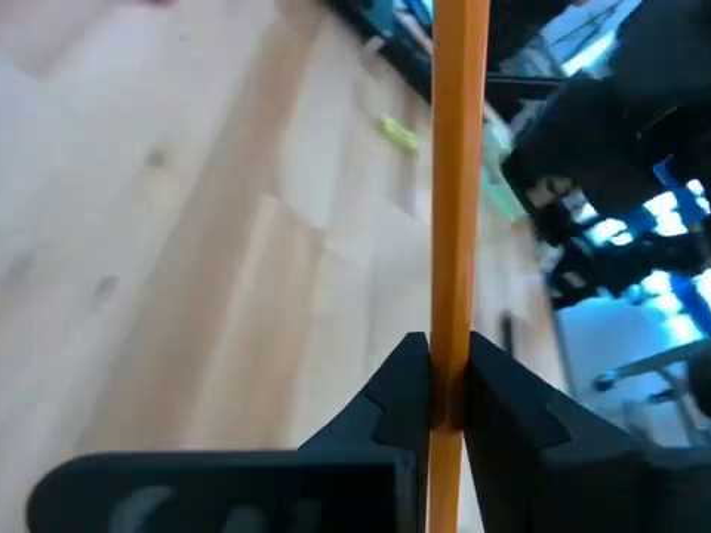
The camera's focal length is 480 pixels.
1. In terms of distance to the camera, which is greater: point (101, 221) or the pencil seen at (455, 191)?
point (101, 221)
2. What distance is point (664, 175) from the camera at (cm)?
around 17.6 centimeters
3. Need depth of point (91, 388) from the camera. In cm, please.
around 17.3 centimeters
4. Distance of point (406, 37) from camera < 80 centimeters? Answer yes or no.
yes
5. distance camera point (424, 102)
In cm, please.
around 54.5 centimeters
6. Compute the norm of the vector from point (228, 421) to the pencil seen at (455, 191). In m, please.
around 0.164 meters
